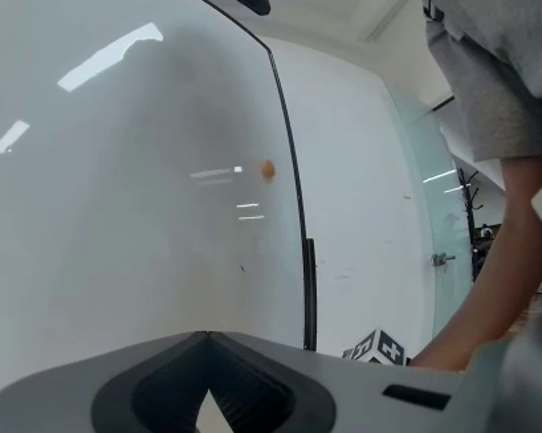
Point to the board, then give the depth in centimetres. (54, 224), 11.2 cm
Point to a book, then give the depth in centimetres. I'd need a view that shows the book, and this one doesn't.
